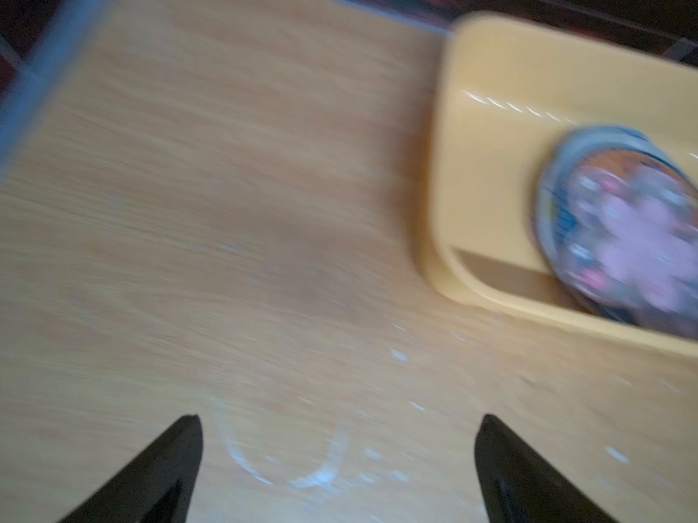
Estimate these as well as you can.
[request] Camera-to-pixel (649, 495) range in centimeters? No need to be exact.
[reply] 25 centimetres
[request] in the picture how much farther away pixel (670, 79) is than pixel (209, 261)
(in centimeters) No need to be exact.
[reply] 6 centimetres
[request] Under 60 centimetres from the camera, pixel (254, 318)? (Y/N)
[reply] Y
